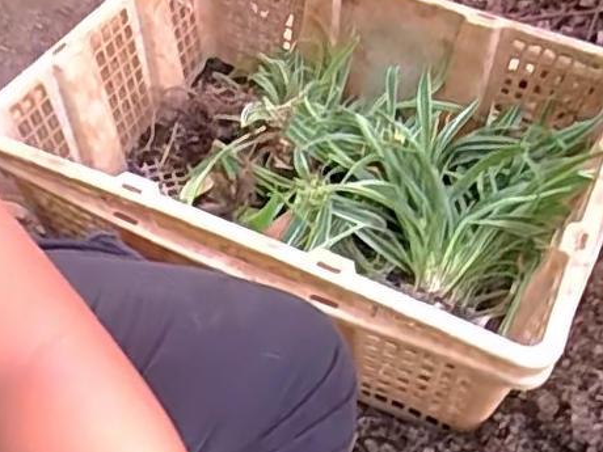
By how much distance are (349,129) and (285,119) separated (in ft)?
0.199

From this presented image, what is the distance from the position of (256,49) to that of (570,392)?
485 millimetres

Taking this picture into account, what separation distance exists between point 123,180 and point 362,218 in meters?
0.220

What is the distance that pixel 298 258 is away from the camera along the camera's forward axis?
0.518m

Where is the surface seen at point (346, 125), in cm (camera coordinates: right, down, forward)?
(4.2, -9.5, 70.9)

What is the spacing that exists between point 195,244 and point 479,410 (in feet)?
0.812

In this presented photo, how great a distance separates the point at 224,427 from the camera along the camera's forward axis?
1.353 feet

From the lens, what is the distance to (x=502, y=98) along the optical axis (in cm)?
74.7

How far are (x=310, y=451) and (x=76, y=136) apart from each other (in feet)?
1.322

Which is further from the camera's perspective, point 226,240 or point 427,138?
point 427,138

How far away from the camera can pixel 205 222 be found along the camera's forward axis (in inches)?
20.99

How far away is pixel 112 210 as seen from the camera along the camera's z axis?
1.847 ft

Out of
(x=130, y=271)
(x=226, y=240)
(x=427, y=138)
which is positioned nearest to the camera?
(x=130, y=271)

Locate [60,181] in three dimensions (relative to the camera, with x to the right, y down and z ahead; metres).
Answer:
(-0.182, -0.034, 0.569)

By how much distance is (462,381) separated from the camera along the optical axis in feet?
1.793

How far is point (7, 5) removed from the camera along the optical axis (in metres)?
0.951

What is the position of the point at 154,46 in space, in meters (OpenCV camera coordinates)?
(-0.145, -0.176, 0.740)

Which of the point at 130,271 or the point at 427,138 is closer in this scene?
the point at 130,271

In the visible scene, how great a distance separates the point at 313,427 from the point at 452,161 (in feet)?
1.209

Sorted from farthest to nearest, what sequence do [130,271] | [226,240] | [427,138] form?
[427,138] > [226,240] > [130,271]

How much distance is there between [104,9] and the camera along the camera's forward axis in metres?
0.670

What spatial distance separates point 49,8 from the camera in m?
0.958
